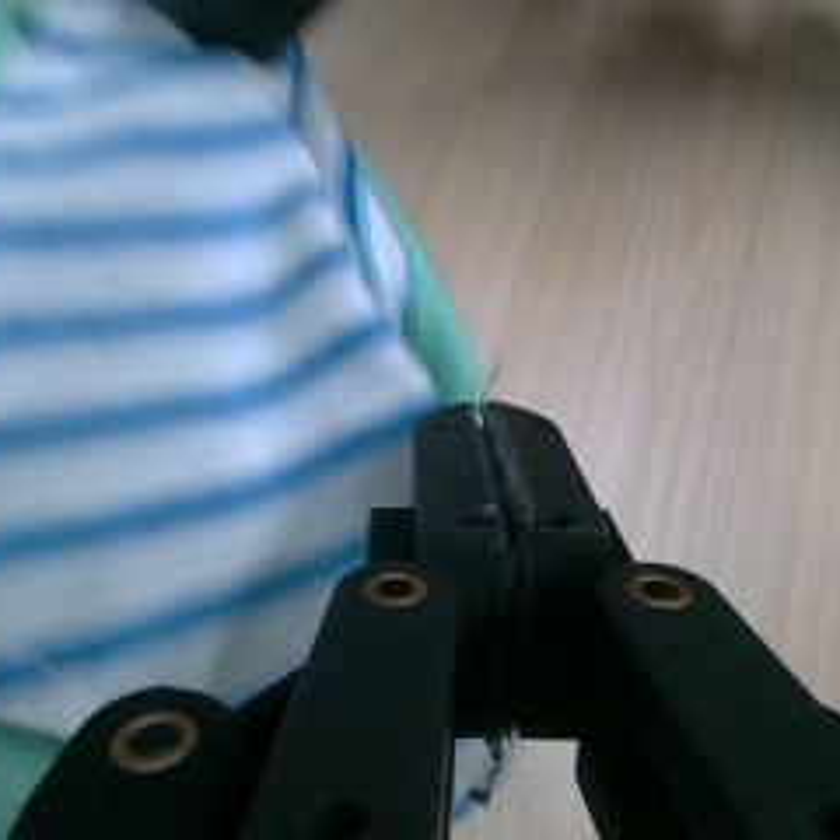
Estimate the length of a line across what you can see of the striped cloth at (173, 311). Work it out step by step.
True size ≈ 13.6 cm
Edge pixels: (25, 727), (262, 65)
Size in the image = √((262 - 25)² + (727 - 65)²) = 703 px
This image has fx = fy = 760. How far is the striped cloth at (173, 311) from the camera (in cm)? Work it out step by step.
Distance = focal length × true size / size in the image = 760 × 13.6 / 703 = 14.7 cm
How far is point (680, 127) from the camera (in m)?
0.202
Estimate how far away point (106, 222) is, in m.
0.150
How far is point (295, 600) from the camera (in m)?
0.122
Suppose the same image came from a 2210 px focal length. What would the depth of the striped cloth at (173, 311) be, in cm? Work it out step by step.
Distance = focal length × true size / size in the image = 2210 × 13.6 / 703 = 42.8 cm
